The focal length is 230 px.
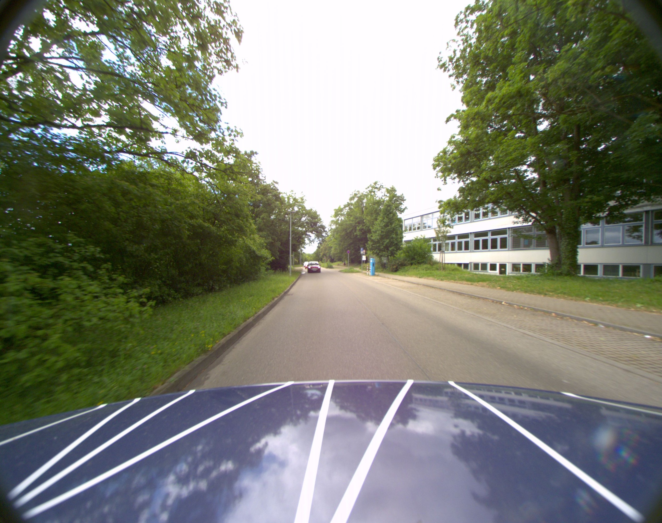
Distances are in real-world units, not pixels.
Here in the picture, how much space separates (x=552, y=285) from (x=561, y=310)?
4839 mm

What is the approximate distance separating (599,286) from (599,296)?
247 centimetres

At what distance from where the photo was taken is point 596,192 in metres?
13.3

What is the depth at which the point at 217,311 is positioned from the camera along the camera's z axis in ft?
19.9

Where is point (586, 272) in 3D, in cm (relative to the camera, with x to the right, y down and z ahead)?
(2380, 76, 2179)

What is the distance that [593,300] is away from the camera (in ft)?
25.0

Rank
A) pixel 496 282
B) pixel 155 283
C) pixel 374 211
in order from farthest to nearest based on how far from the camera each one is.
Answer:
pixel 374 211 > pixel 496 282 > pixel 155 283

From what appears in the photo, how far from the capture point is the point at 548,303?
7831mm

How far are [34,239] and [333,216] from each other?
174ft

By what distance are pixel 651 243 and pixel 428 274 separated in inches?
592

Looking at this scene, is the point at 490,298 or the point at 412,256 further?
the point at 412,256

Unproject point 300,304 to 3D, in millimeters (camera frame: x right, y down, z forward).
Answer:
(-1291, 1614, 9334)

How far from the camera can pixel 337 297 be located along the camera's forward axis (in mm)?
10700

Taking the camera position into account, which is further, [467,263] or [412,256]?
[467,263]

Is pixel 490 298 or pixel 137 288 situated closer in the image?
pixel 137 288

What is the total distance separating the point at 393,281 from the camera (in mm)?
18124

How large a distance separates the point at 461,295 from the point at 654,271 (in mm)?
19575

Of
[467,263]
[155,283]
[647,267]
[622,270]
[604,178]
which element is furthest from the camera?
[467,263]

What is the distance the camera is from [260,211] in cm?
2259

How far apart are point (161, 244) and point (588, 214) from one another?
2380 cm

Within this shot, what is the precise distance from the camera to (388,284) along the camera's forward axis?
1536 centimetres

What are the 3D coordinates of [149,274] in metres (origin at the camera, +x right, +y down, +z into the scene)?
(-5.60, 0.32, 7.12)

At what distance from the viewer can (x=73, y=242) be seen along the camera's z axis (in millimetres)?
4391
